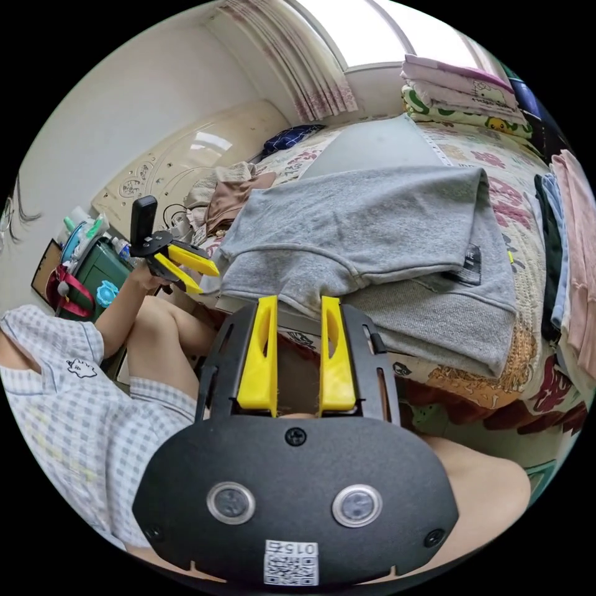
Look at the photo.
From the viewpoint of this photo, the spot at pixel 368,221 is 0.30m away.
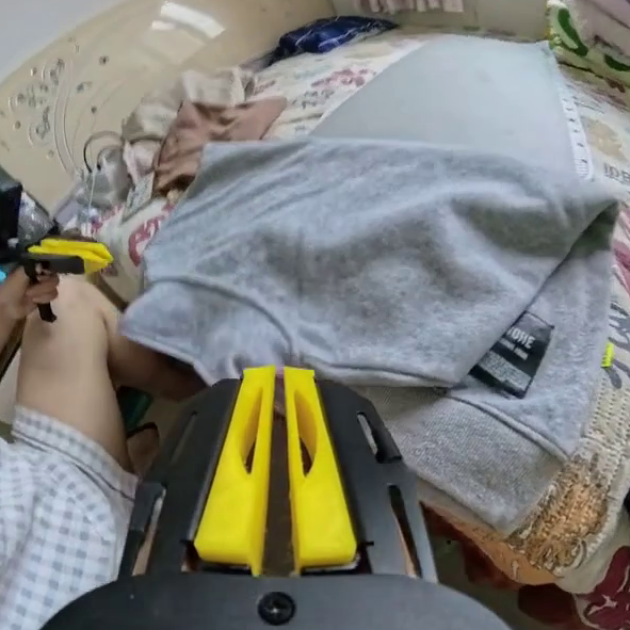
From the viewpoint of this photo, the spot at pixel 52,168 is 1.03m away.
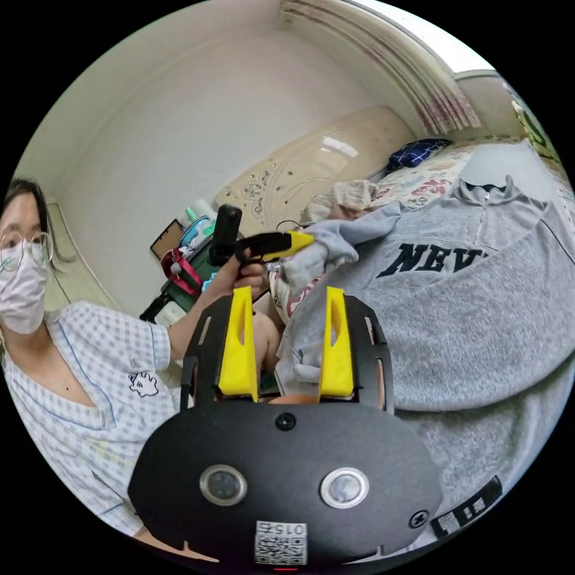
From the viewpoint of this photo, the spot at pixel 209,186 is 1.38m away.
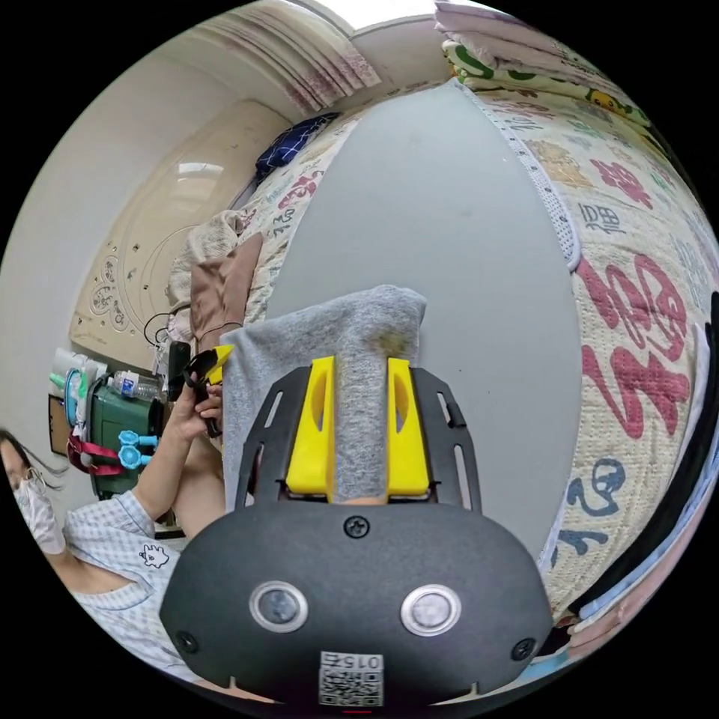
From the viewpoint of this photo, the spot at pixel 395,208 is 0.34m away.
